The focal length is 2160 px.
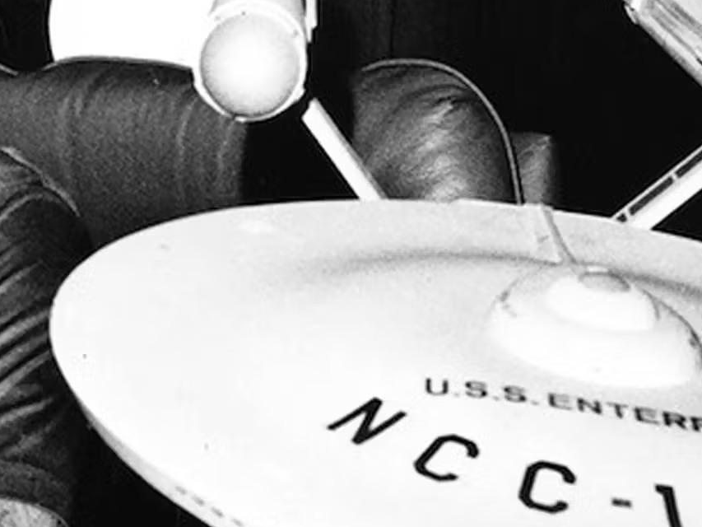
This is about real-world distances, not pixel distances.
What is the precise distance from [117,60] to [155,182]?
0.16 meters

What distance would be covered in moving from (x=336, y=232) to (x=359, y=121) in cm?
73

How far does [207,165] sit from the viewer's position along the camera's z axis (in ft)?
5.43

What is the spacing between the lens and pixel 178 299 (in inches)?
32.7

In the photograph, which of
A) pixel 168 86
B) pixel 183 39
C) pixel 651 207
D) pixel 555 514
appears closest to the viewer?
pixel 555 514

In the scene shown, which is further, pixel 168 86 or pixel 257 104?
pixel 168 86

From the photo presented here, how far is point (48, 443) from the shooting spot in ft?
4.74

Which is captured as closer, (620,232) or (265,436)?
(265,436)

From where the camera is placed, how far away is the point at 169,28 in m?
2.26

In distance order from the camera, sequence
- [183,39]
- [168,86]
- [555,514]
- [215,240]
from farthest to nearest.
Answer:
[183,39], [168,86], [215,240], [555,514]

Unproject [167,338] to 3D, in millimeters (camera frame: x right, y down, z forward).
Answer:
(-68, 28, 795)

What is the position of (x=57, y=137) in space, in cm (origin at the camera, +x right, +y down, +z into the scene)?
(-24, -10, 176)

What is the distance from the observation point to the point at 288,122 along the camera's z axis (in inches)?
66.2

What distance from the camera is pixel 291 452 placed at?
0.73 meters

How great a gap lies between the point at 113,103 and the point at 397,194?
0.26 m

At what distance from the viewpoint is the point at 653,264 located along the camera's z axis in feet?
3.20

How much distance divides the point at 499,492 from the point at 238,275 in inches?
7.1

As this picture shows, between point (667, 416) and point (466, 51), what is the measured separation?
258 centimetres

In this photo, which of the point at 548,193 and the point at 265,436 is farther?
the point at 548,193

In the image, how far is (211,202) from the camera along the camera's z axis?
1.65 metres

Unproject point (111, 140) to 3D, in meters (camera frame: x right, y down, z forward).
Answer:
(-0.19, -0.10, 1.72)

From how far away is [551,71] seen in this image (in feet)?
10.7

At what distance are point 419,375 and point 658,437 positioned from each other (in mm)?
87
